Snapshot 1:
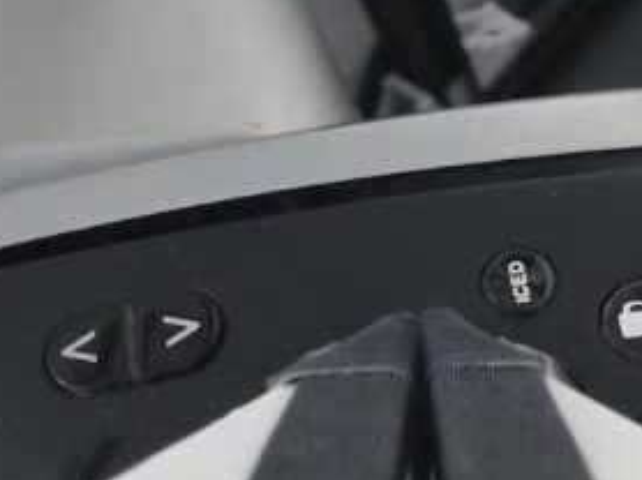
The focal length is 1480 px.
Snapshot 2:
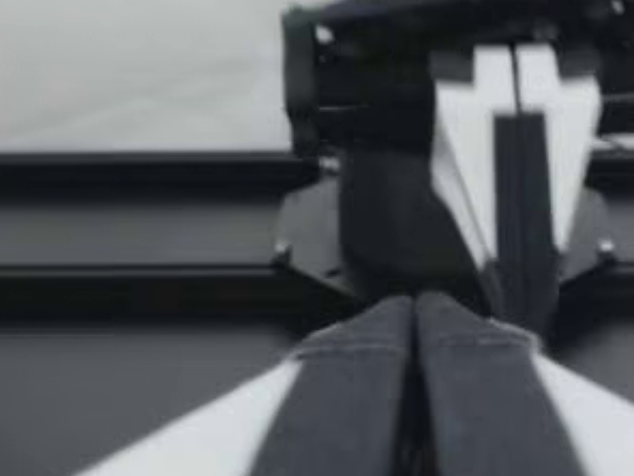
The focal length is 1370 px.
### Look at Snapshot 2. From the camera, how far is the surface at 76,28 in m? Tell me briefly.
Approximately 0.974 m.

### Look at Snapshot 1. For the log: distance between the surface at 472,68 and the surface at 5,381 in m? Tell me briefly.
Roughly 0.329 m in a straight line.

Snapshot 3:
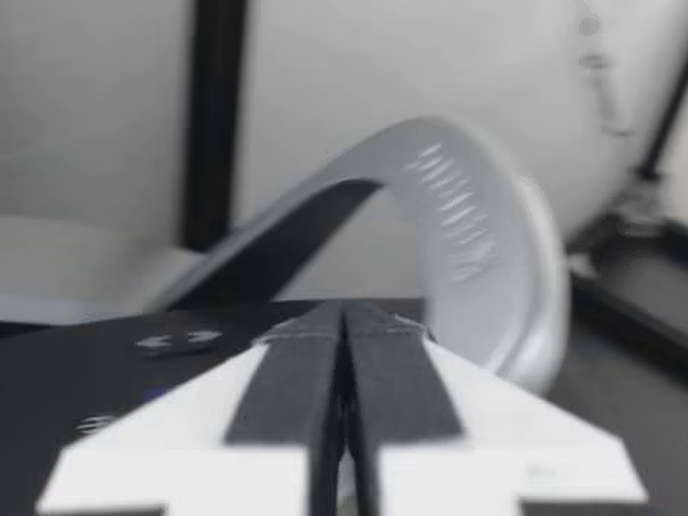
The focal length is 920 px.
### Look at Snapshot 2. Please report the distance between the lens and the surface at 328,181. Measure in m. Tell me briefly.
About 0.882 m from the camera.

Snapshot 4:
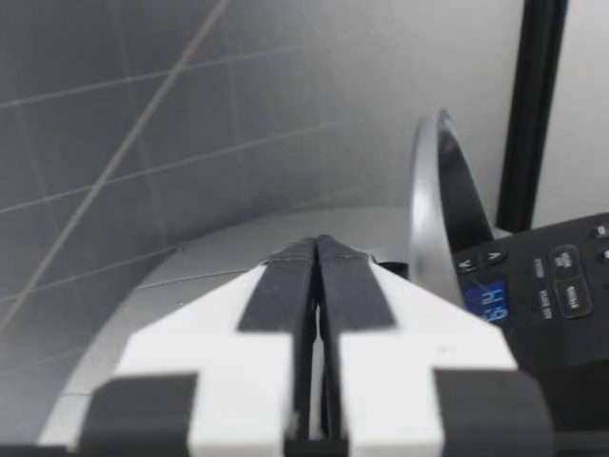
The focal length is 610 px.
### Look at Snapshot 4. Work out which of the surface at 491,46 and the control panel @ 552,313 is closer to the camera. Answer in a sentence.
The control panel @ 552,313 is closer to the camera.

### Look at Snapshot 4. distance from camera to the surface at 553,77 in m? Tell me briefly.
0.393 m, roughly.

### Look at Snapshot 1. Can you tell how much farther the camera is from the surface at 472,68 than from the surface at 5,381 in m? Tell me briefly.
Roughly 0.309 m.

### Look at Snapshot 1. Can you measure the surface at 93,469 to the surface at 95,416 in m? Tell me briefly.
Straight line: 0.006 m.

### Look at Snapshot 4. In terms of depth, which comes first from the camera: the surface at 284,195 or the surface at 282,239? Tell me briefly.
The surface at 282,239, by the look of it.

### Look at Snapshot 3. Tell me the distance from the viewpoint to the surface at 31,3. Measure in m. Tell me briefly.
0.327 m, roughly.

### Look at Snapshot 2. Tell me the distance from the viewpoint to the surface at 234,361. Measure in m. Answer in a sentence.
I'd say 0.725 m.

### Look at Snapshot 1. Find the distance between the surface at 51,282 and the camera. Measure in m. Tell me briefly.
Approximately 0.175 m.

